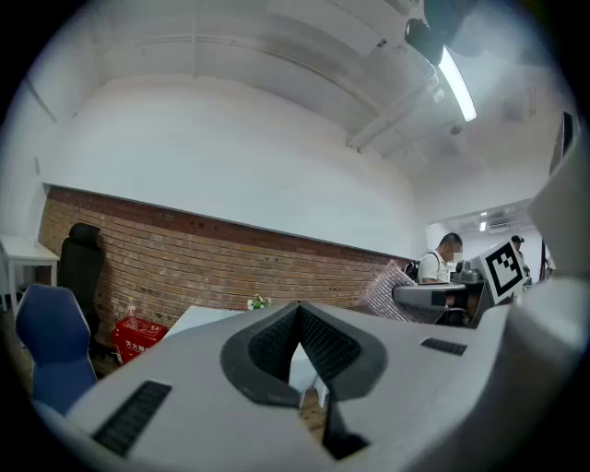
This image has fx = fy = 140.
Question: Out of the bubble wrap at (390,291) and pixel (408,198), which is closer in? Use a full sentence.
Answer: Of pixel (408,198) and the bubble wrap at (390,291), the one nearer the lens is the bubble wrap at (390,291).

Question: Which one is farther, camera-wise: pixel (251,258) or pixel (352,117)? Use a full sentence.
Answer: Between pixel (251,258) and pixel (352,117), the greater distance from the camera belongs to pixel (352,117).

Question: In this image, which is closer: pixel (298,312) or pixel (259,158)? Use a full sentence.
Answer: Of pixel (259,158) and pixel (298,312), the one nearer the lens is pixel (298,312).

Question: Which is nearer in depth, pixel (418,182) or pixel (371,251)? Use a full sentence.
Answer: For pixel (418,182) versus pixel (371,251), closer to the camera is pixel (371,251).

